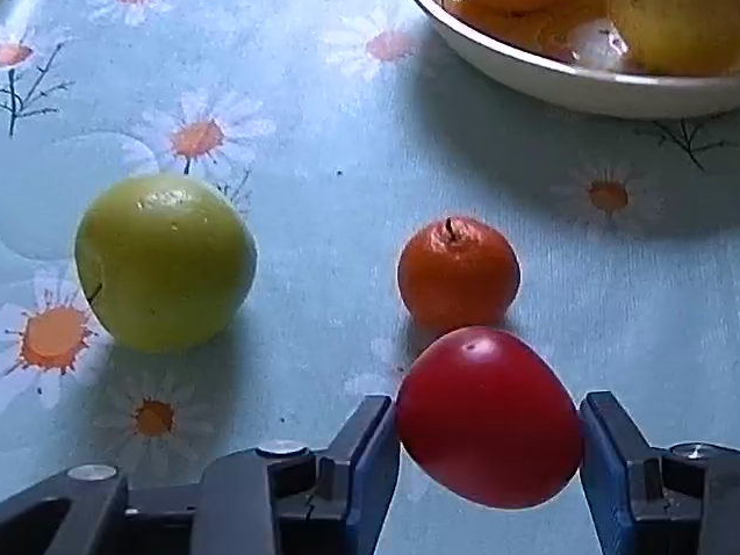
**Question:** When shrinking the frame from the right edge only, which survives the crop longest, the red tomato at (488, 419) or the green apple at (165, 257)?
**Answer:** the green apple

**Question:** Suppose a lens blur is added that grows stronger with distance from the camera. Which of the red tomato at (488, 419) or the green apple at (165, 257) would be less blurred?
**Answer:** the red tomato

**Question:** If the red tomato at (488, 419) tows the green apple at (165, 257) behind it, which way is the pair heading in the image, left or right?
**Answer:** right

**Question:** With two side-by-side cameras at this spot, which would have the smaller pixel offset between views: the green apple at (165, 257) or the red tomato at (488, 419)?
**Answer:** the green apple

